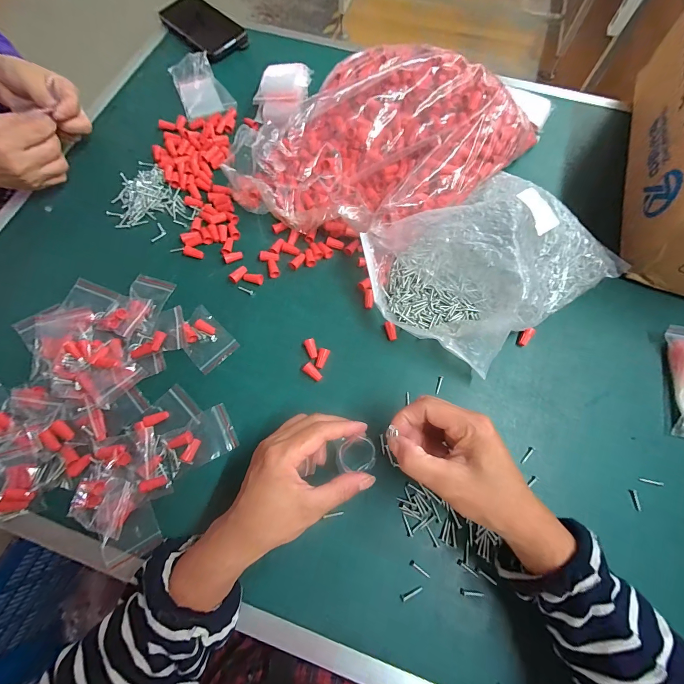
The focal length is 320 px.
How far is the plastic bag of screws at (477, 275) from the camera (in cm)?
35.3
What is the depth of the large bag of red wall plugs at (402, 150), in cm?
39.6
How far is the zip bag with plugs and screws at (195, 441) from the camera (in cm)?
33.2
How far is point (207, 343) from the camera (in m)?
0.36
